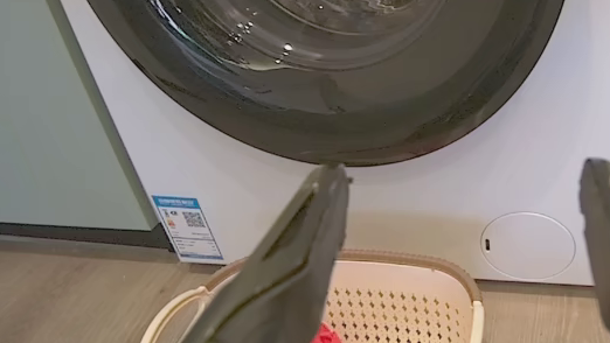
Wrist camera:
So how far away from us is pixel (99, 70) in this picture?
About 0.71 m from the camera.
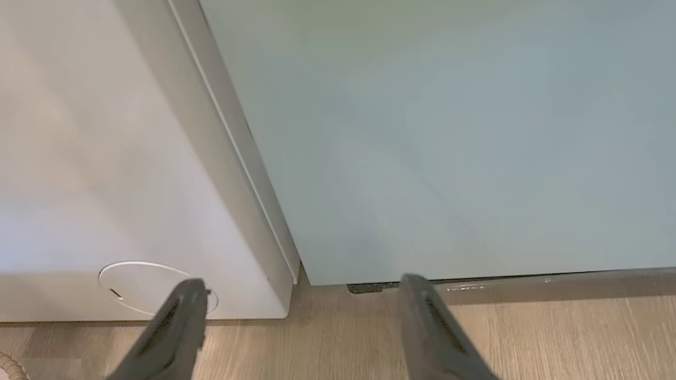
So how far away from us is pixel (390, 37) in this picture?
About 0.23 m from the camera.
